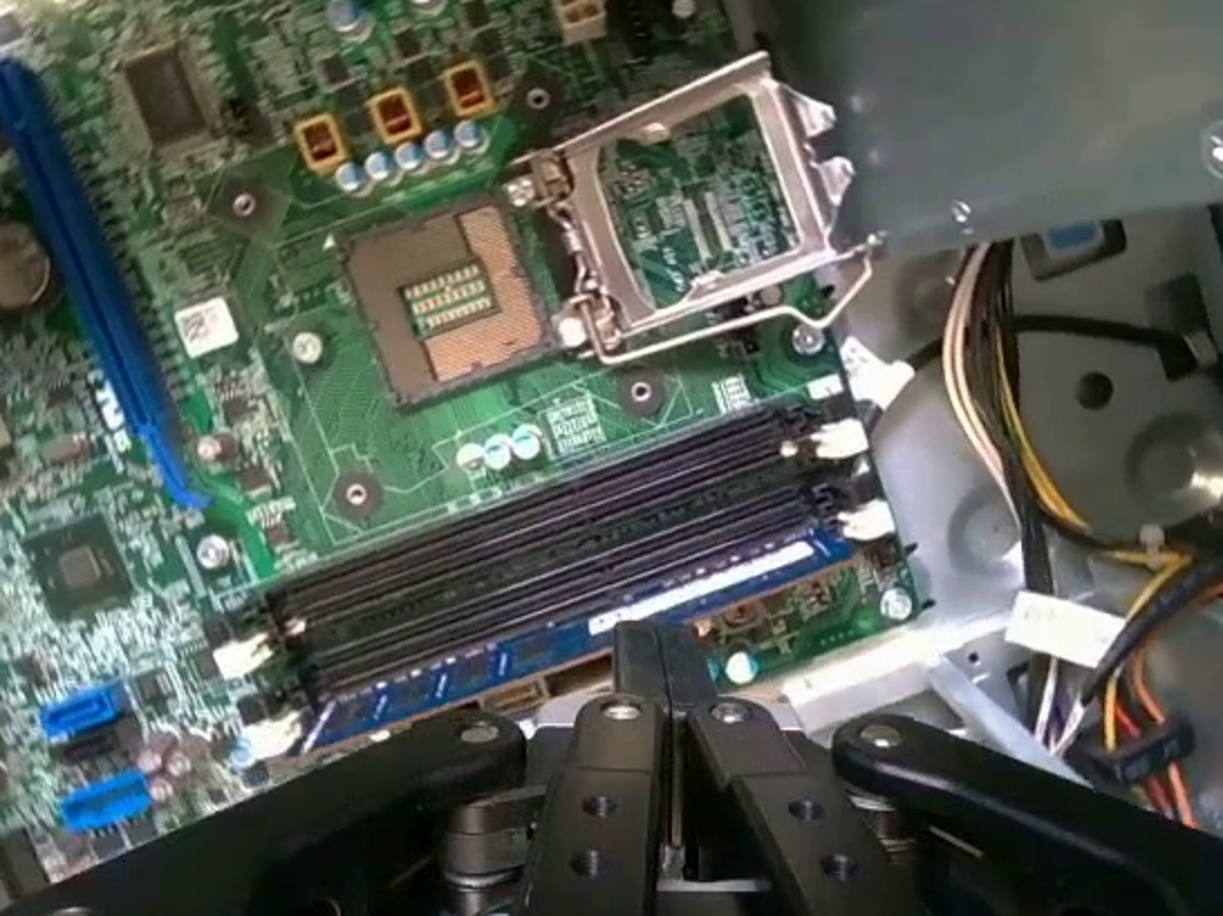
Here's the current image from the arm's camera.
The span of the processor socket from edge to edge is 0.039m.
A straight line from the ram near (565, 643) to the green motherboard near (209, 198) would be 0.135m long.
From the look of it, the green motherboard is 0.211m from the camera.
